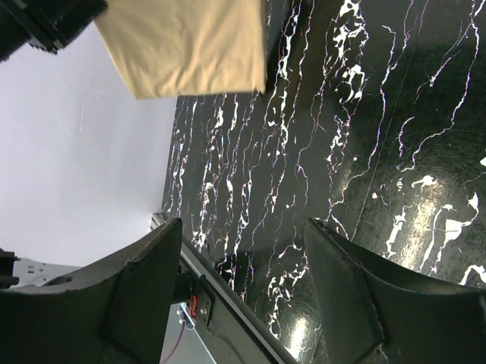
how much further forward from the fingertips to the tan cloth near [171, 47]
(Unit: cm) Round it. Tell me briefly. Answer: About 33 cm, forward only.
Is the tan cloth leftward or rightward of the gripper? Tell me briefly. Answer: I'm going with left.
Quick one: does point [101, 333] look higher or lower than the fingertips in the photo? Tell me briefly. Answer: Point [101, 333] is lower in the photo.
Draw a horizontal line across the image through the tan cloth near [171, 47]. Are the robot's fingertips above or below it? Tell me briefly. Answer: In the image, the robot's fingertips are below the tan cloth near [171, 47].
